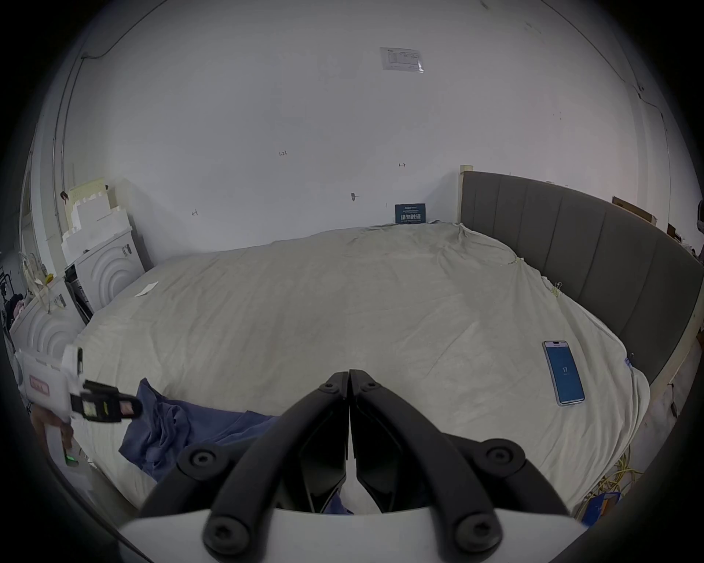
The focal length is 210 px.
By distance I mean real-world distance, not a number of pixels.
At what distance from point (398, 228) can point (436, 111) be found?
2.299 feet

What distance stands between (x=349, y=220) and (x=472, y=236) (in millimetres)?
629

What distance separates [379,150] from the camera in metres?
0.92

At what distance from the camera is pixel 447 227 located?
92.3 cm

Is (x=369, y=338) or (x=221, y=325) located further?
(x=221, y=325)

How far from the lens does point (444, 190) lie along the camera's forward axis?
1.02 metres

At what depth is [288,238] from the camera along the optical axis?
1128mm

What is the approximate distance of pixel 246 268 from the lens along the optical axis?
776 mm

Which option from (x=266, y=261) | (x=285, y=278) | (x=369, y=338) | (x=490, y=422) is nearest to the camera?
(x=490, y=422)

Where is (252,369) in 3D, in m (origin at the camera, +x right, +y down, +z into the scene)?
(-0.194, 0.170, 0.353)

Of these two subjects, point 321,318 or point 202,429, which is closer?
point 202,429

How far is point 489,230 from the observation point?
738 mm

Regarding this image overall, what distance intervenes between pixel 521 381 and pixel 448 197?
3.433 feet

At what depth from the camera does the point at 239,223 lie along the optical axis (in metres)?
1.06

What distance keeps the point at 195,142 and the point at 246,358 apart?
1253 millimetres

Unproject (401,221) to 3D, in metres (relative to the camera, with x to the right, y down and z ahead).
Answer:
(0.272, -0.335, 1.109)

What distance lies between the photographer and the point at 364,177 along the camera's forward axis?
3.234ft

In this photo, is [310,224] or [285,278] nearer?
[285,278]

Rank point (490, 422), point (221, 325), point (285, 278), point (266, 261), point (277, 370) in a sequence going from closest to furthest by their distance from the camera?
point (490, 422)
point (277, 370)
point (221, 325)
point (285, 278)
point (266, 261)

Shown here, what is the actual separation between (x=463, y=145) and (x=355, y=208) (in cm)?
72.1

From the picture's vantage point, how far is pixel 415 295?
19.94 inches

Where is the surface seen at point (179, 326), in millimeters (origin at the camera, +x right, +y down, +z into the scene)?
(-504, 130, 462)

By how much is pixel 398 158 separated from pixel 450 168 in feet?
1.00
